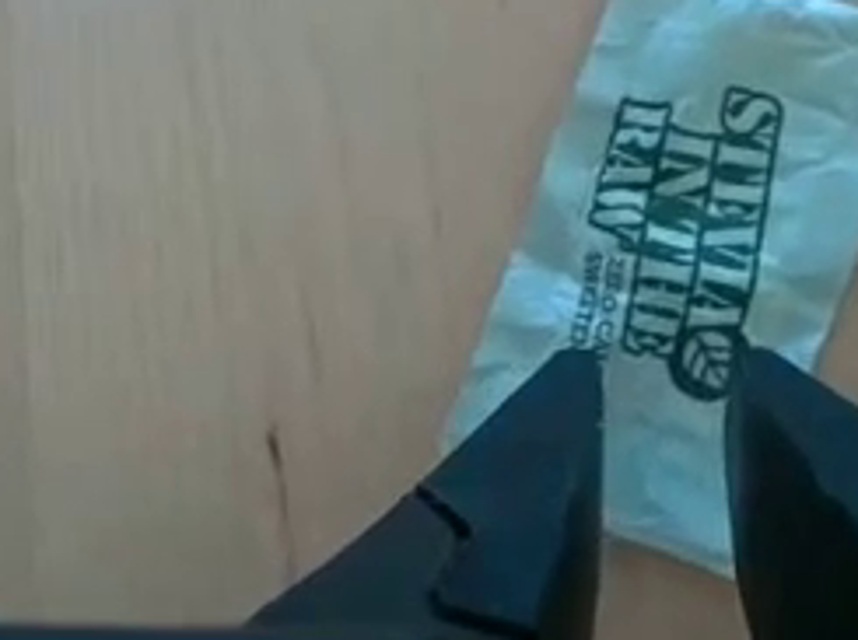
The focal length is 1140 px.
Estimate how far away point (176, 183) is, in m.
0.125
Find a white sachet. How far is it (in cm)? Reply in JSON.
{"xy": [702, 211], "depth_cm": 12.0}
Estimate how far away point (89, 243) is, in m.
0.125
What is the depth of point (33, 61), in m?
0.129
